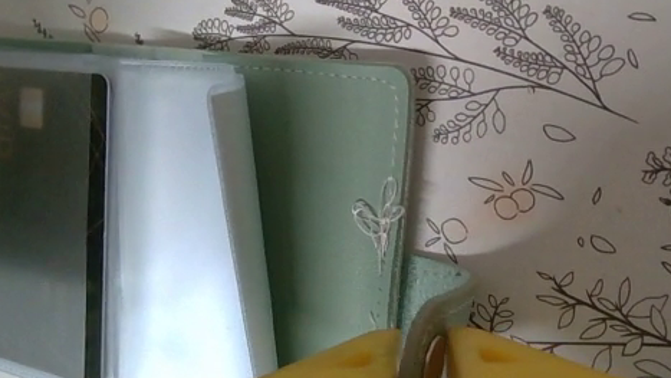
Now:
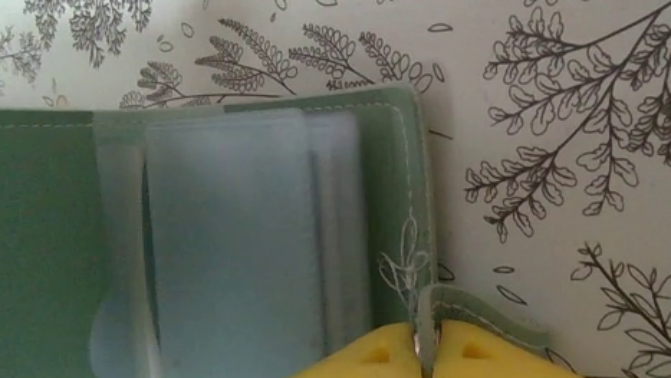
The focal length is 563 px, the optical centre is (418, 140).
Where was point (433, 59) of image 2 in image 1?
[628, 45]
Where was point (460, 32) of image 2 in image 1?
[664, 24]
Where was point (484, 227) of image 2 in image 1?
[658, 208]
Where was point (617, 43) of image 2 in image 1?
out of view
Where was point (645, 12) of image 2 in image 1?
out of view
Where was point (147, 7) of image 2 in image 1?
out of view
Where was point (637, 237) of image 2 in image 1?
out of view
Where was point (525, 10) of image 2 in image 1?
out of view
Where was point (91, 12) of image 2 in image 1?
out of view
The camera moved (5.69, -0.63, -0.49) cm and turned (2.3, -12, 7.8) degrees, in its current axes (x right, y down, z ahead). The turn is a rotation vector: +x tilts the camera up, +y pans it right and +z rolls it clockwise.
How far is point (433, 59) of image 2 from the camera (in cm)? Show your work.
Match in image 1: (628, 45)
Lens distortion: small
With the camera's turn undone = (628, 45) rotated by (-2.3, 12, -7.8) degrees = (758, 20)
Shift in x = 758 - 433 = 325 px
Pixels from centre = 758 - 418 = 340 px
Depth = (focal length * move right - pixels from centre * move ahead) / shift = (563 * 5.69 - 340 * (-0.49)) / 325 = (3203.47 - (-166.6)) / 325 = 3370.07 / 325 = 10.4 cm
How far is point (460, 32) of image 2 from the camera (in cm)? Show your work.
Match in image 1: (664, 24)
Lens distortion: small
With the camera's turn undone = (664, 24) rotated by (-2.3, 12, -7.8) degrees = (798, -10)
Shift in x = 798 - 460 = 338 px
Pixels from centre = 798 - 418 = 380 px
Depth = (focal length * move right - pixels from centre * move ahead) / shift = (563 * 5.69 - 380 * (-0.49)) / 338 = (3203.47 - (-186.2)) / 338 = 3389.67 / 338 = 10.0 cm
